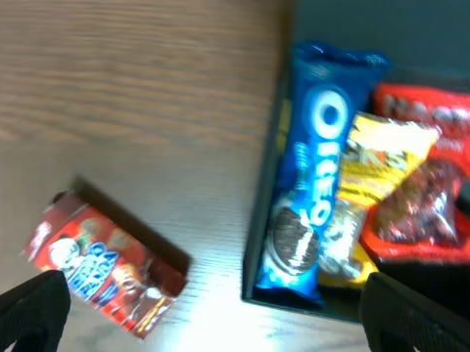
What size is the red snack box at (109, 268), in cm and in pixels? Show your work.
True span ≈ 13.6 cm
Endpoints: (41, 220), (166, 309)
Span in the image = sqrt((166 - 41)^2 + (309 - 220)^2) = 153 px
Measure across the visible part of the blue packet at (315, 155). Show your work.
True span ≈ 16.9 cm
Endpoints: (282, 287), (343, 50)
Span in the image = sqrt((343 - 282)^2 + (287 - 50)^2) = 245 px
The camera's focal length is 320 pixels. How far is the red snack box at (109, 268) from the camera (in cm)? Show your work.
Distance = focal length * true span / span in the image = 320 * 13.6 / 153 = 28.4 cm
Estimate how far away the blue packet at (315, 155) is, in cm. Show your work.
Distance = focal length * true span / span in the image = 320 * 16.9 / 245 = 22.1 cm
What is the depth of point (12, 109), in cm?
32.2
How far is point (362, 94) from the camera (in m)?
0.204
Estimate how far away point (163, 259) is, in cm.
31.8
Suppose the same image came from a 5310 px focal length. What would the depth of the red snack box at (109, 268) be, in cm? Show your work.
Distance = focal length * true span / span in the image = 5310 * 13.6 / 153 = 472.0 cm
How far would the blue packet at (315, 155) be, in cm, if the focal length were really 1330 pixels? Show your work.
Distance = focal length * true span / span in the image = 1330 * 16.9 / 245 = 91.7 cm
